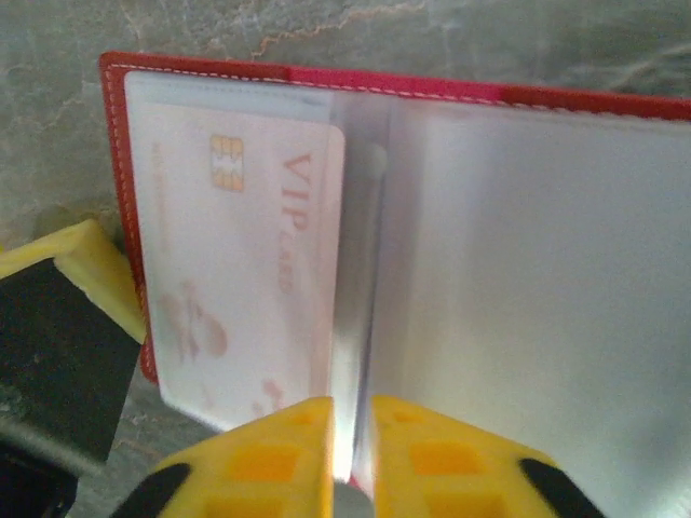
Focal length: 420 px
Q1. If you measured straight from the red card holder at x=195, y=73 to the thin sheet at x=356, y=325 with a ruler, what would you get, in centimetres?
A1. I get 7.1 centimetres.

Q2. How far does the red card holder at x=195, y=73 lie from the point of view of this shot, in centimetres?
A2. It's about 10.1 centimetres away.

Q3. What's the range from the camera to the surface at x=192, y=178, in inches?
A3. I'd estimate 3.9 inches.

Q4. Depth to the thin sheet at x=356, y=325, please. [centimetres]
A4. Close to 9.5 centimetres.

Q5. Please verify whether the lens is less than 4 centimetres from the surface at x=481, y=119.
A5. No

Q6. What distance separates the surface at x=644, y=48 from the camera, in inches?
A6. Roughly 2.4 inches from the viewpoint.

